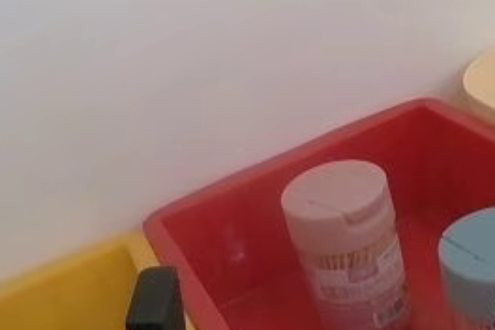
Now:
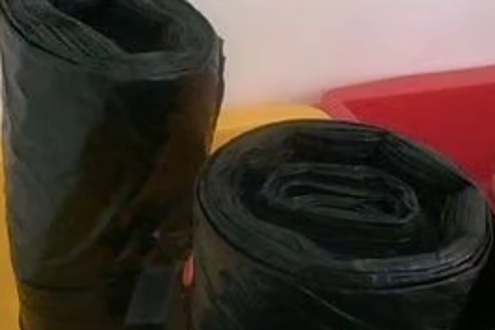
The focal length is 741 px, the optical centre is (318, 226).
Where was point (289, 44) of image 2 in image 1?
[77, 192]
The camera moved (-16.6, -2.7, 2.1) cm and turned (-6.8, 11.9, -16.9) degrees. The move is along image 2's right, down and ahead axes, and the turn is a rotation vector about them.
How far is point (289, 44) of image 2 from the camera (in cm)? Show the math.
Same point in image 1: (77, 192)
Lens distortion: small
With the camera's turn undone = (77, 192) rotated by (6.8, -11.9, 16.9) degrees = (-76, -5)
Parallax in x = -76 − 289 = -365 px
Pixels from centre = -76 − 318 = -394 px
Depth = (focal length × move right − pixels from centre × move ahead) / parallax = (741 × (-16.6) − (-394) × 2.1) / (-365) = (-12300.6 − (-827.4)) / (-365) = -11473.2 / (-365) = 31.4 cm
